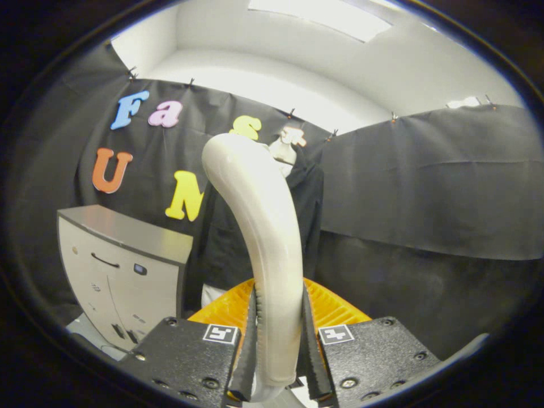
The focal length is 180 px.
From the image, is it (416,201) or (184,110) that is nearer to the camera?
(416,201)

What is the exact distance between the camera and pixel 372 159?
549 millimetres

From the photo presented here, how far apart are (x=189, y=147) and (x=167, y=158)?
0.332ft

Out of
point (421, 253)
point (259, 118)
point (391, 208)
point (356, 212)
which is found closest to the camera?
point (421, 253)

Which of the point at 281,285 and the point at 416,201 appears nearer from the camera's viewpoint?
the point at 281,285

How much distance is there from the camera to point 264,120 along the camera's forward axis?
2.396 ft

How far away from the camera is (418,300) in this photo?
0.281 meters

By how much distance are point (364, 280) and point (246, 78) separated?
43.35 inches

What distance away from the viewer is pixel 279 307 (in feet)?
0.296

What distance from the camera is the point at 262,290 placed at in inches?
3.92

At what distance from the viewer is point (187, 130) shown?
62.3 cm

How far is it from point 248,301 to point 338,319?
0.182 feet

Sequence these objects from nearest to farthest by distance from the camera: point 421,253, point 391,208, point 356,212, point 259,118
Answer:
point 421,253 → point 391,208 → point 356,212 → point 259,118

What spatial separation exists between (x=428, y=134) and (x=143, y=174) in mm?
994

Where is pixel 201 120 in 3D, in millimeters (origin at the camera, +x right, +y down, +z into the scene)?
(-298, -396, 641)

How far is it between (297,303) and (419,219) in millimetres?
450

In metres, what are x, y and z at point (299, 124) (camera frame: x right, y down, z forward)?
(0.124, -0.433, 0.782)

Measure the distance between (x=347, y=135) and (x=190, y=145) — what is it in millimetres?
652

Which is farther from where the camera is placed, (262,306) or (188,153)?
(188,153)

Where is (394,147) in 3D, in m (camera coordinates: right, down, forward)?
(0.392, -0.216, 0.465)

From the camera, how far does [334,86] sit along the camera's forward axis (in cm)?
85.9

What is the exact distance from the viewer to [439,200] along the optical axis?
1.006 ft

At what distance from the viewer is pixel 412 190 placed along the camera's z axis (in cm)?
39.1
